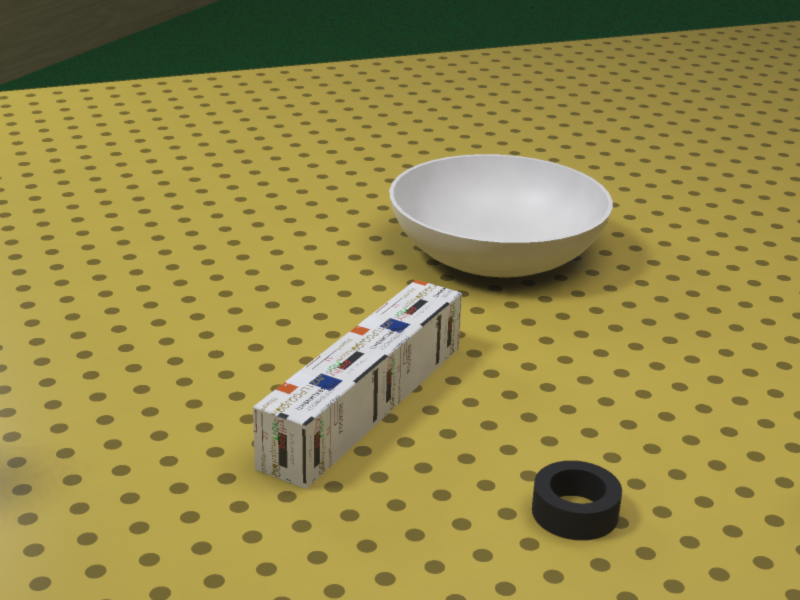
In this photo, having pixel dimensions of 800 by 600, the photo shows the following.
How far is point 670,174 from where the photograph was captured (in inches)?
45.86

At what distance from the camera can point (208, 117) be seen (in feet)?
4.17

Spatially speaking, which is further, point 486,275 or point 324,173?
point 324,173

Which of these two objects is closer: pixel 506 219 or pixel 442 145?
pixel 506 219

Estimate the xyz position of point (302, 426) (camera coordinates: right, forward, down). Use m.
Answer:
(-0.055, 0.694, 0.072)

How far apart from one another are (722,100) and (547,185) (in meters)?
0.42

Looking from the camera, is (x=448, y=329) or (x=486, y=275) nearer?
(x=448, y=329)

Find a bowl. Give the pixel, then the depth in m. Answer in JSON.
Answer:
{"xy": [499, 212], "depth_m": 1.045}

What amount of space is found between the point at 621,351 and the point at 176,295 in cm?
33.3

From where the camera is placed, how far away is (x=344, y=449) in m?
0.74

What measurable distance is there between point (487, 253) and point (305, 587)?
34.3cm

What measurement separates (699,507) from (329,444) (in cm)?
21.9

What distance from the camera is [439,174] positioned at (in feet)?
3.41

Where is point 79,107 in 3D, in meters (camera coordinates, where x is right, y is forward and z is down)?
(-0.338, 1.287, -0.203)

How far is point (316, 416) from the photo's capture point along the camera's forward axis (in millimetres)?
701

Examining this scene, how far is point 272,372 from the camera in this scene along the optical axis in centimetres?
82.8

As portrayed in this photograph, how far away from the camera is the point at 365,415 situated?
29.80 inches

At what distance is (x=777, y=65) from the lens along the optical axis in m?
1.49
